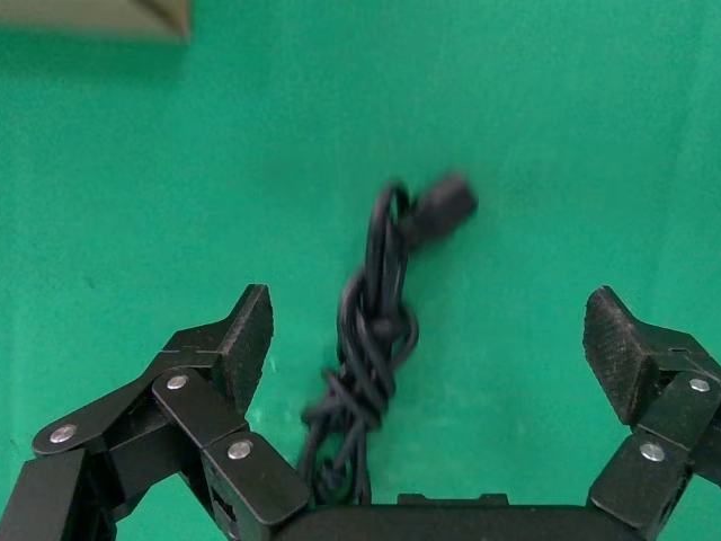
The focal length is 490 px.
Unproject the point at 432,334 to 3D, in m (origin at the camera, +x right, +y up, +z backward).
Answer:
(0.036, -0.032, -0.245)

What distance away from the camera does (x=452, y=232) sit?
0.24 meters

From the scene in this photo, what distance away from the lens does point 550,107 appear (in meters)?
0.22

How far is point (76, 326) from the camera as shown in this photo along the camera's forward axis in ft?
0.84

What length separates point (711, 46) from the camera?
8.41 inches

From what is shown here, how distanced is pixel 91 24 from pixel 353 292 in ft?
0.56

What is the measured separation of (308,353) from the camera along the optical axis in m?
0.25

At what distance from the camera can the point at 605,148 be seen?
224mm

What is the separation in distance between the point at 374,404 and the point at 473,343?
0.06m

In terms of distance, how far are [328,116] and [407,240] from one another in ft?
0.22

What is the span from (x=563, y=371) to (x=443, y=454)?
7.7 centimetres

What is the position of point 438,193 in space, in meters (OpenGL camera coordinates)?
(0.036, 0.036, -0.225)

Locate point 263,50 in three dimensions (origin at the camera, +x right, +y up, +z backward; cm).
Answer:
(-4.4, 10.1, -22.8)

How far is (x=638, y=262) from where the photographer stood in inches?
9.12

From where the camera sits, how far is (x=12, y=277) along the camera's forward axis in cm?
25.6

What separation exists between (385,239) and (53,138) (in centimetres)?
16.5

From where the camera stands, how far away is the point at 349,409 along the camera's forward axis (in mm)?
238

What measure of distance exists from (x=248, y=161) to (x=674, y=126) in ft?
0.66
